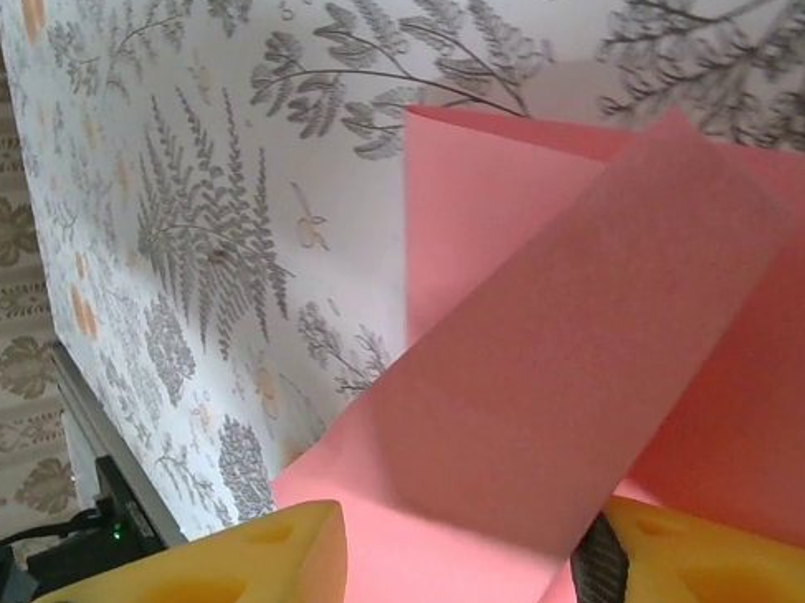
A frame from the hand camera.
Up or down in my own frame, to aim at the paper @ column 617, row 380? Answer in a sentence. In this camera frame, the fingers aim at the paper @ column 617, row 380 once they move up.
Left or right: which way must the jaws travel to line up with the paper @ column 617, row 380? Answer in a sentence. Measured against the claw, the paper @ column 617, row 380 lies right.
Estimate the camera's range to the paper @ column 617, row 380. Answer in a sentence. Measured from the camera, the paper @ column 617, row 380 is 3.3 inches away.
